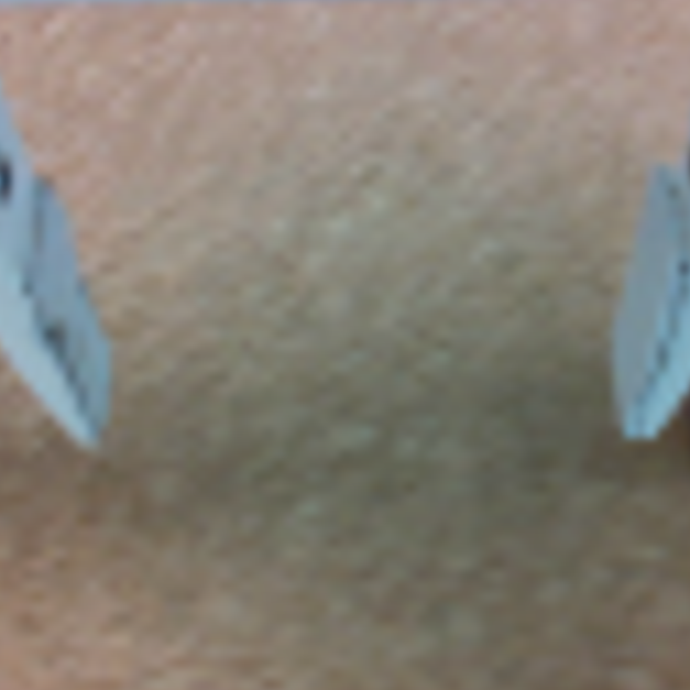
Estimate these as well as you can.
Seen from the camera, the spot at pixel (585, 399) lies at a depth of 26.4 cm.
From the look of it, the spot at pixel (115, 377) is 24.8 cm from the camera.
Looking through the camera, the spot at pixel (224, 257) is about 27.1 cm away.
The spot at pixel (169, 104) has a depth from the camera of 29.6 cm.
Measured in 3D, the distance from the spot at pixel (246, 432) to the spot at pixel (115, 377) is 3.0 cm.
From the lens, the spot at pixel (454, 323) is about 27.1 cm away.
The actual distance between the spot at pixel (169, 104) and the spot at pixel (454, 323) is close to 9.3 cm.
